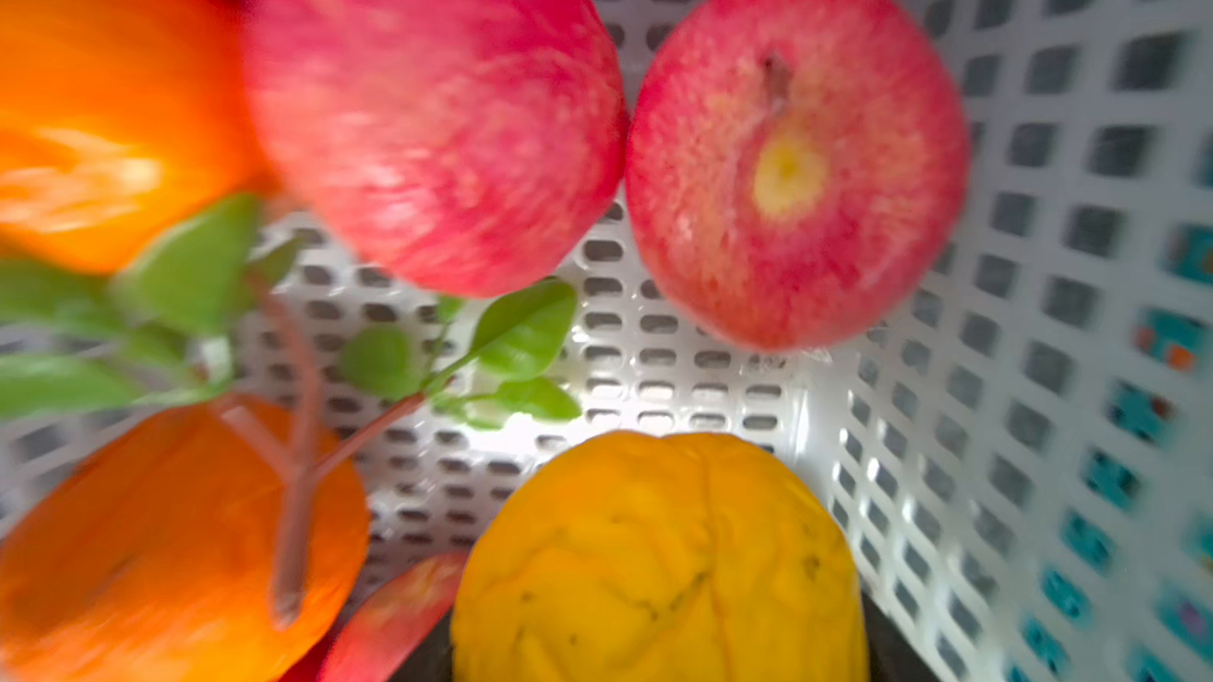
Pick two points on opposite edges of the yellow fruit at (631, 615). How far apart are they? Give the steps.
Physical size ≈ 5.8 cm
Opposite edges: (454, 615), (862, 615)
Size in pixels = 862 − 454 = 408 px
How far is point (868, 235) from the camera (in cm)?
7.8
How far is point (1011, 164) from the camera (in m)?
0.087
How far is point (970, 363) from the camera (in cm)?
9.7
